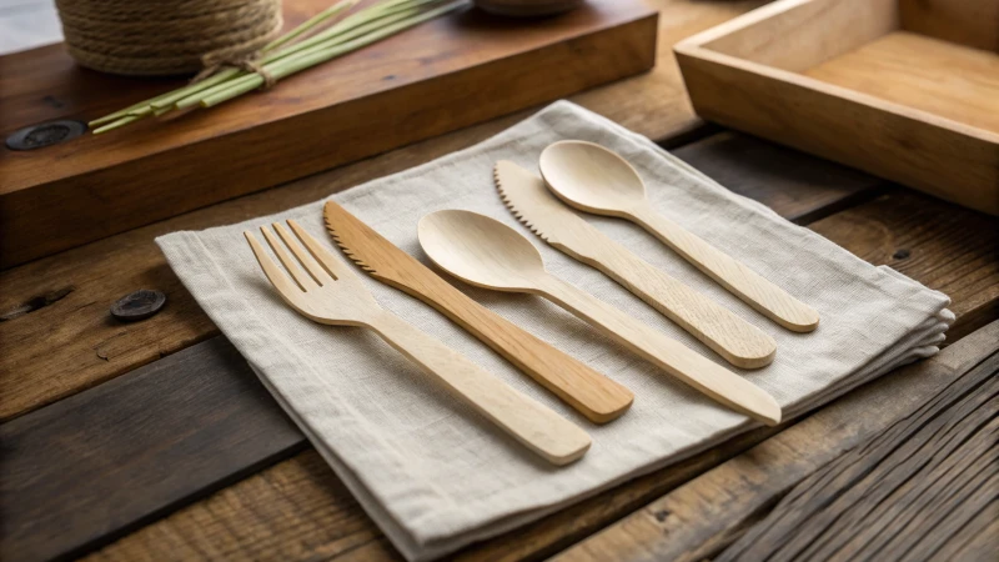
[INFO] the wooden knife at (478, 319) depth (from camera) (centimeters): 54.1
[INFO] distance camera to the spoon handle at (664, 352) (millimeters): 518
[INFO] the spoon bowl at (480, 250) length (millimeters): 53
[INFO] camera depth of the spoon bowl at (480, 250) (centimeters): 58.4
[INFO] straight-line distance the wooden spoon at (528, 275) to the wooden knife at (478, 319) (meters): 0.035
